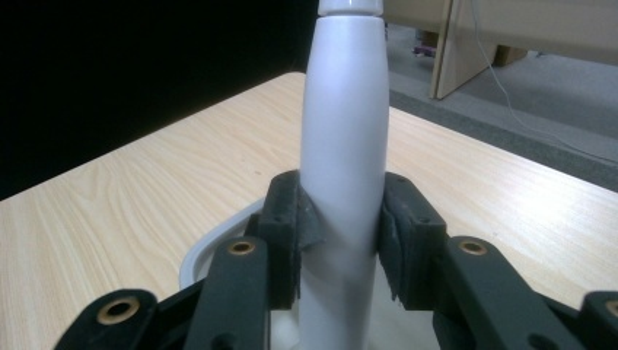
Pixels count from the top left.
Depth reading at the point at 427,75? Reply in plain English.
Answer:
Looks like 2022 mm.
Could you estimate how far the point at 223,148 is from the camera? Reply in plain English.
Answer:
390 mm or so.
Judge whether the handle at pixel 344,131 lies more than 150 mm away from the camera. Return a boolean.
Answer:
False
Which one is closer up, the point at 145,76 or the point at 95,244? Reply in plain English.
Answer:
The point at 95,244 is nearer.
